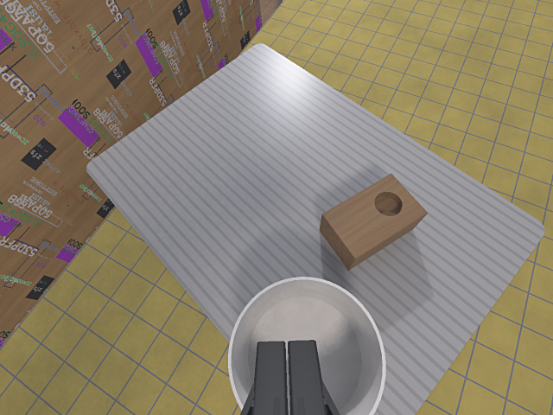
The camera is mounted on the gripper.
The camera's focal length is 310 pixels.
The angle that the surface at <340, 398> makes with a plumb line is 90 degrees.
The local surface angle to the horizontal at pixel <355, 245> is 0 degrees.
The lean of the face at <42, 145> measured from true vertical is 0 degrees.
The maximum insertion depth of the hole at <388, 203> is 1 centimetre.
